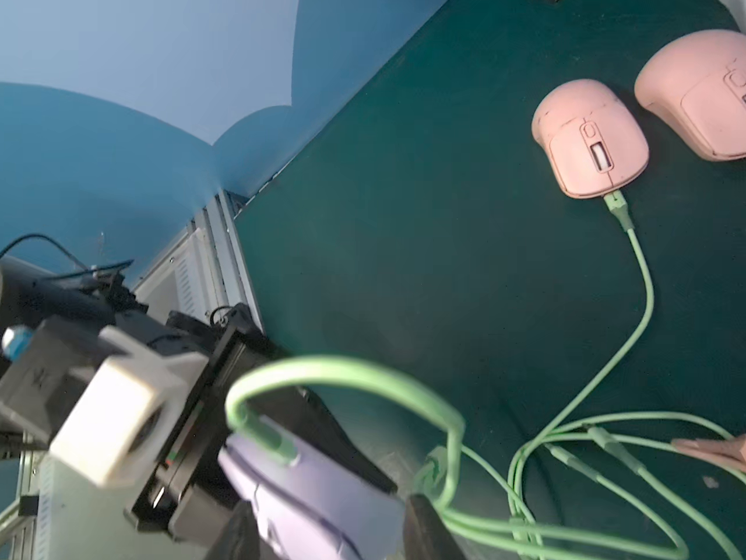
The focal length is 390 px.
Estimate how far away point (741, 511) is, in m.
0.216
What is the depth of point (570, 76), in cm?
36.0
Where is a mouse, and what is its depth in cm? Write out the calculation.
Location: (587, 132)
Edge pixels: (561, 85), (616, 188)
Apparent size = √((616 − 561)² + (188 − 85)²) = 117 px
Actual size ≈ 9.2 cm
Distance = focal length × actual size ÷ apparent size = 390 × 9.2 ÷ 117 = 30.7 cm
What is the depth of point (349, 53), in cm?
53.5
